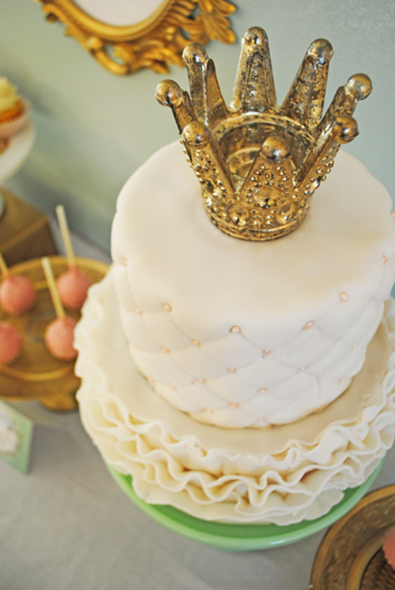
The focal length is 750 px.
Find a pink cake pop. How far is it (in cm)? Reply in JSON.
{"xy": [73, 276], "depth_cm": 67.5}
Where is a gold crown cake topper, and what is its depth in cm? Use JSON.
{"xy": [261, 135], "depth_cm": 47.6}
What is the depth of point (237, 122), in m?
0.469
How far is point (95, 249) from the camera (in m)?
0.859
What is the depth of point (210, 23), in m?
0.540
